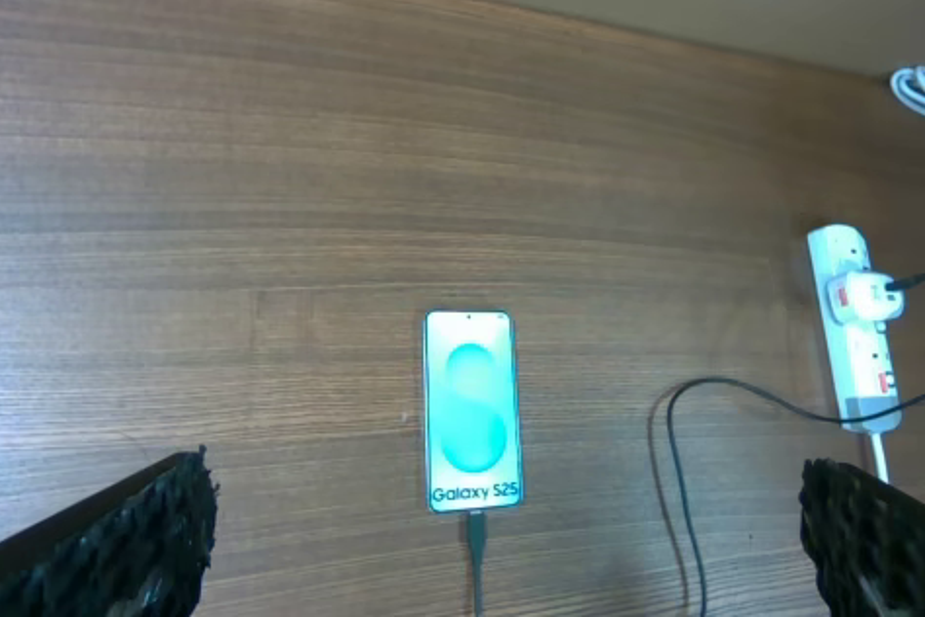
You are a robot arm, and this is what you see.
Distance from the fingertips to the turquoise-screened rectangular phone at (473, 453): 15 in.
